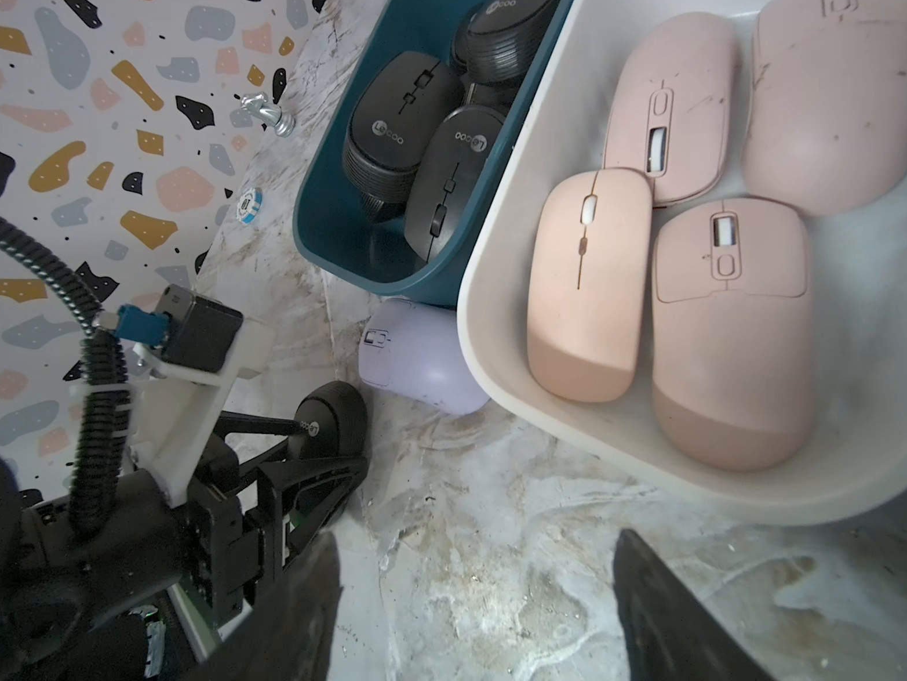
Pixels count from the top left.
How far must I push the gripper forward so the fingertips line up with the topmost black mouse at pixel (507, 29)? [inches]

8.0

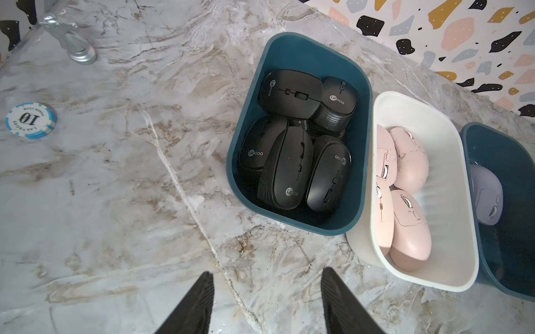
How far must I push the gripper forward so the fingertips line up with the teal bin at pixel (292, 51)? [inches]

10.2

